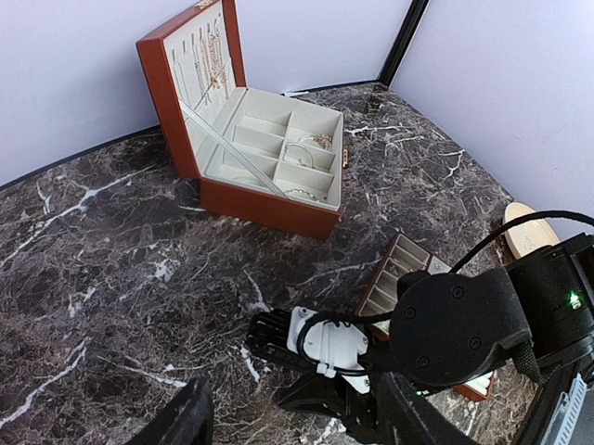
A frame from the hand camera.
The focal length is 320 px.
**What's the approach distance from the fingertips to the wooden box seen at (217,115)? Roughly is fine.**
15 in

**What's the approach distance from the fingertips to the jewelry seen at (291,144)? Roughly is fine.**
17 in

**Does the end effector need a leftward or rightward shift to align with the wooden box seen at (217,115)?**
left

